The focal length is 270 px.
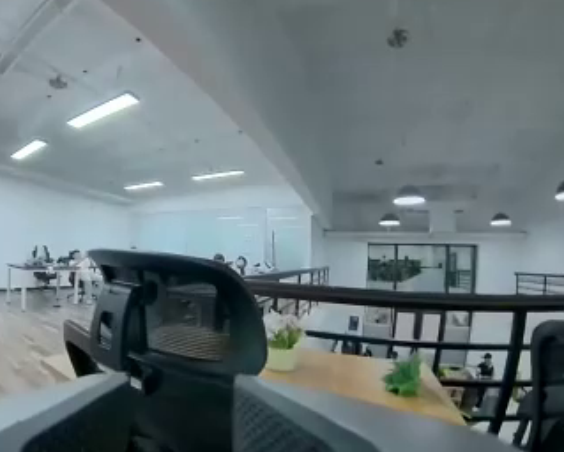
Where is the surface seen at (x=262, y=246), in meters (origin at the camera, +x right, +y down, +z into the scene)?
(-0.336, 0.362, 4.810)

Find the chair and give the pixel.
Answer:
[172,322]

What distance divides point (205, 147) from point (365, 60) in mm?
3094

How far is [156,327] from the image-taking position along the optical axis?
1.044 ft

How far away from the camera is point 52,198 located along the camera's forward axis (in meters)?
4.33

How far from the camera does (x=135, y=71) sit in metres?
2.60

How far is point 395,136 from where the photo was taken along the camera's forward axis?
4052mm

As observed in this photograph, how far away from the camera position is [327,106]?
11.194 feet

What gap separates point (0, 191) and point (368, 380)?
6228mm

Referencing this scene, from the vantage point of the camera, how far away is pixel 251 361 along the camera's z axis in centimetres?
32.5

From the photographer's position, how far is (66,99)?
270.2 cm

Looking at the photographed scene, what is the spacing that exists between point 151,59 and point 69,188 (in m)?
3.99

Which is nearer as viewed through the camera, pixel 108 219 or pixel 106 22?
pixel 106 22

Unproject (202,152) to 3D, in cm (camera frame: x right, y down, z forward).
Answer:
(-147.2, -144.5, 491.7)

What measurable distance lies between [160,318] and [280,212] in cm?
469.7

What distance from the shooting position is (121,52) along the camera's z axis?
7.411 ft

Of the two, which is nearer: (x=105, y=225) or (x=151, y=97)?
(x=151, y=97)

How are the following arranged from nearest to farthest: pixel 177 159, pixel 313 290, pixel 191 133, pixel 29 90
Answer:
pixel 313 290, pixel 29 90, pixel 191 133, pixel 177 159
